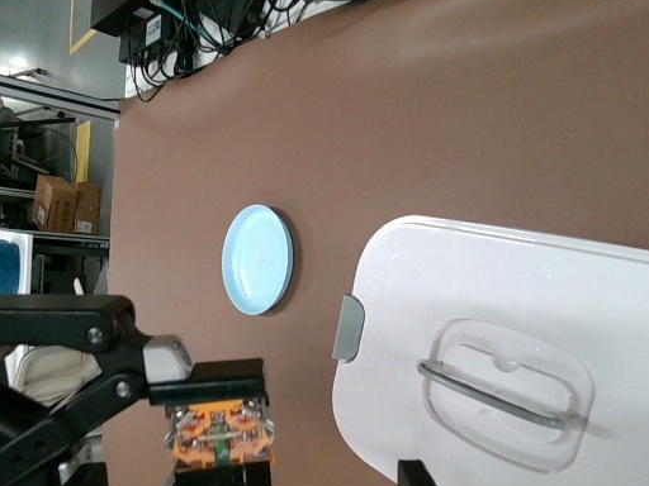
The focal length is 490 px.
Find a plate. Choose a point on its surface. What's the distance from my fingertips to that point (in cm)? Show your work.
Where the fingertips would meet: at (253, 470), depth ≈ 16.4 cm
Plate: at (259, 251), depth ≈ 82.7 cm
Forward = object depth − fingertip depth = 82.7 − 16.4 = 66.3 cm
Right of the fingertips ≈ -3.4 cm
Down from the fingertips ≈ -12.8 cm
Total distance = √(forward² + right² + down²) = √(66.3² + (-3.4)² + (-12.8)²) = 67.6 cm
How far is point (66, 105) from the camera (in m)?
1.270
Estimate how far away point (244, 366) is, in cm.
17.3
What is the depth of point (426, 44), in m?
0.597
